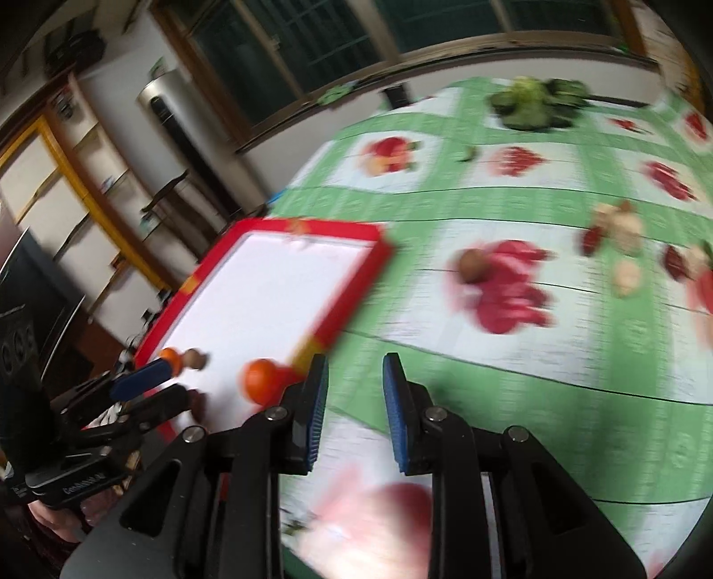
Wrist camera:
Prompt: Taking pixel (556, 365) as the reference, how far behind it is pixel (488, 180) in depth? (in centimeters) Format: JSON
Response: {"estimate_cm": 13.6}

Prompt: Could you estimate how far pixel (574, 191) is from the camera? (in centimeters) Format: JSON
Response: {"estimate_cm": 18.2}

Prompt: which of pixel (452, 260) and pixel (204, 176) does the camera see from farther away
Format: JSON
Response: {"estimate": "pixel (204, 176)"}

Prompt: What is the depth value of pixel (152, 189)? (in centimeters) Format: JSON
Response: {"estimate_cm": 144.5}

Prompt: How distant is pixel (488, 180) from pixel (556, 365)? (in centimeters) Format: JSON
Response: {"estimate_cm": 21.4}

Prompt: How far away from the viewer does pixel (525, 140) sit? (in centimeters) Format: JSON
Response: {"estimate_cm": 27.7}

